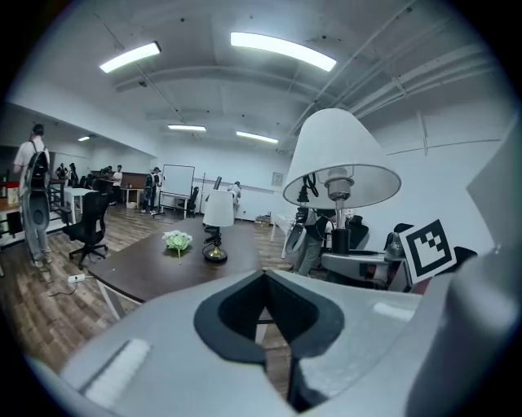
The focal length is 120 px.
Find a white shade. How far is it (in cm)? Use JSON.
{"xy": [220, 204], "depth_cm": 55.5}
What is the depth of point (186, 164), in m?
4.004
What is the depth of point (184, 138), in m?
3.821
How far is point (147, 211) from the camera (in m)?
3.338
